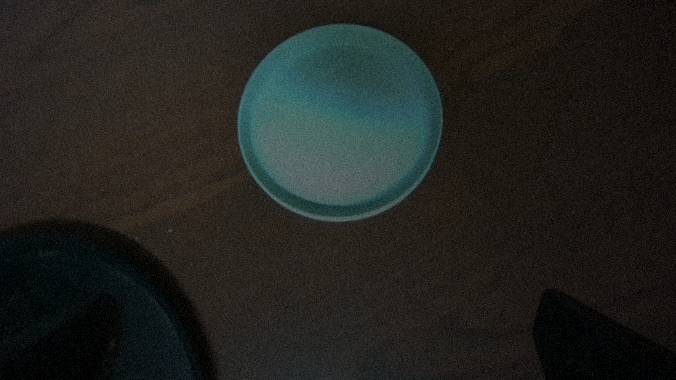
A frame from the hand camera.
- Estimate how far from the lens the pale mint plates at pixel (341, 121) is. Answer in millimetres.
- roughly 397 mm
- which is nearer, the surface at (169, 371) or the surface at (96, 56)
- the surface at (169, 371)
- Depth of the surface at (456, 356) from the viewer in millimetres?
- roughly 363 mm
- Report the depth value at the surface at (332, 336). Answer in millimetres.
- roughly 372 mm
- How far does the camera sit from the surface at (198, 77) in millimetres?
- roughly 429 mm
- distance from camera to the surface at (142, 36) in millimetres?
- roughly 444 mm
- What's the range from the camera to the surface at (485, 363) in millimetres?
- roughly 360 mm
